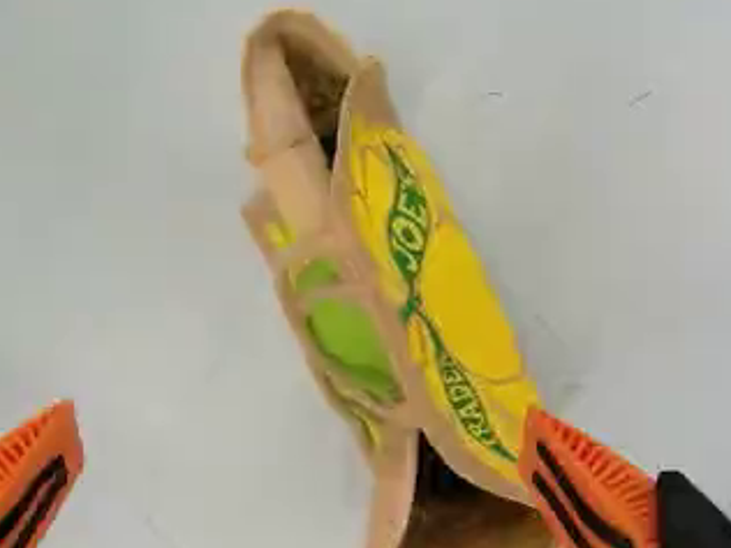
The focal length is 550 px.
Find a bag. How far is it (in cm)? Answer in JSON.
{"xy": [387, 301], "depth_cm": 41.4}
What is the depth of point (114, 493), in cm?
77.7
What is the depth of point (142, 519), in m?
0.774
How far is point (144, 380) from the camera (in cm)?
75.1
